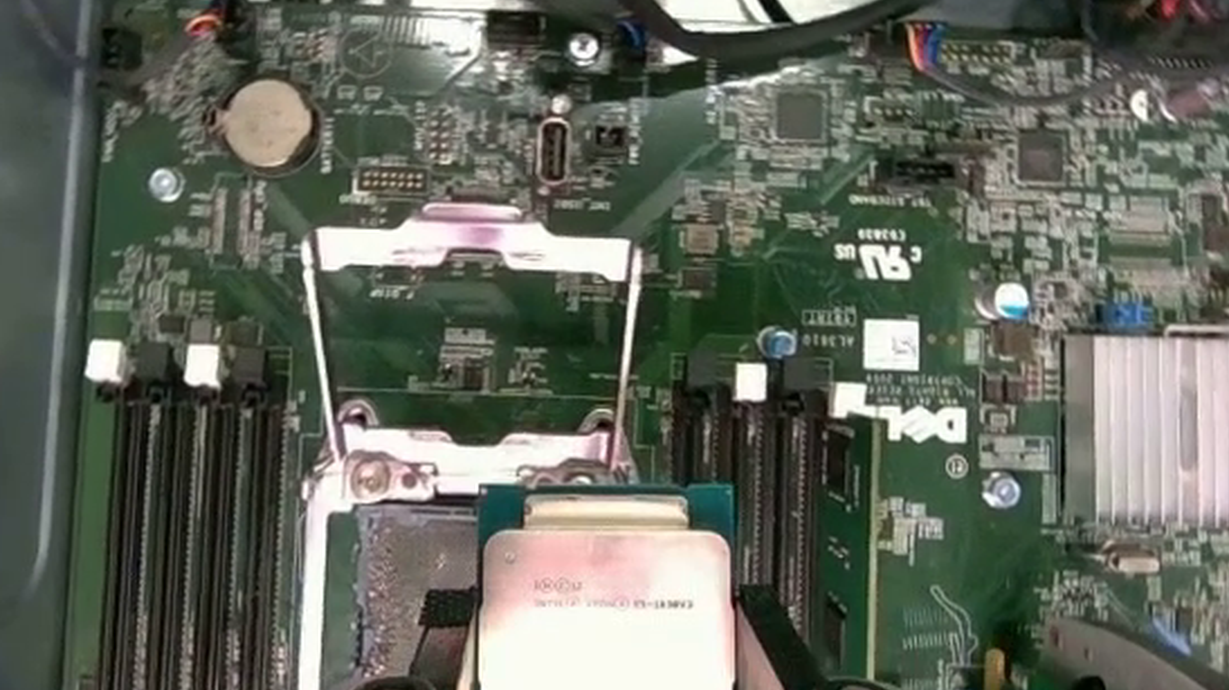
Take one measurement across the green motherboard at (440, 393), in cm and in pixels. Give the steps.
Actual size ≈ 22.0 cm
Endpoints: (88, 393), (1072, 393)
Size in pixels = 1072 - 88 = 984 px
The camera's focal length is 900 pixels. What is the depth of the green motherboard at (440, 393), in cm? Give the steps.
Distance = focal length * actual size / size in pixels = 900 * 22.0 / 984 = 20.1 cm
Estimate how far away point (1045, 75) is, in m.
0.212
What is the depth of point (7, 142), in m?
0.174
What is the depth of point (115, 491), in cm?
19.5
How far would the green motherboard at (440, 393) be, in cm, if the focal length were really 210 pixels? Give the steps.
Distance = focal length * actual size / size in pixels = 210 * 22.0 / 984 = 4.7 cm
